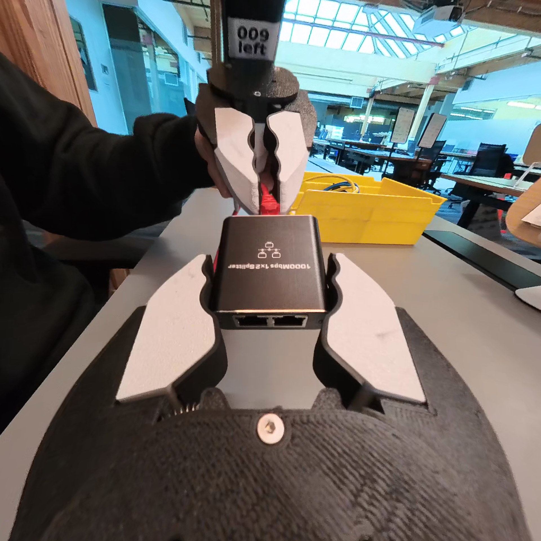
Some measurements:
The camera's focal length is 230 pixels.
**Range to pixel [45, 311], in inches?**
The camera is 9.5 in from pixel [45, 311].

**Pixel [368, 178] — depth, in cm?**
59.5 cm from the camera.

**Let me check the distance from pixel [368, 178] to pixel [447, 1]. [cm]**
My estimate is 551.3 cm.

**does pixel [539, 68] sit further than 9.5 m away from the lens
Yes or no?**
no

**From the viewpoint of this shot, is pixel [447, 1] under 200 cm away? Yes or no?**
no

